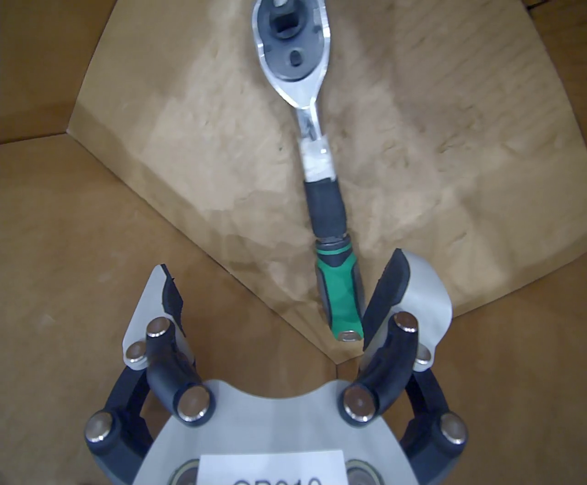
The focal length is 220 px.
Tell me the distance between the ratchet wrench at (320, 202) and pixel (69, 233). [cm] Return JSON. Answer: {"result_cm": 13.6}
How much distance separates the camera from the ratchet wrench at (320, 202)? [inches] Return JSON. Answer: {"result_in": 4.7}
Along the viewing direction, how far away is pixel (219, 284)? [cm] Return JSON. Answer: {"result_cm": 16.7}
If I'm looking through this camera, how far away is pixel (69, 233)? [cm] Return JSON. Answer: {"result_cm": 11.5}
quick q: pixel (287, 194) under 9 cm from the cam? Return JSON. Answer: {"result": false}
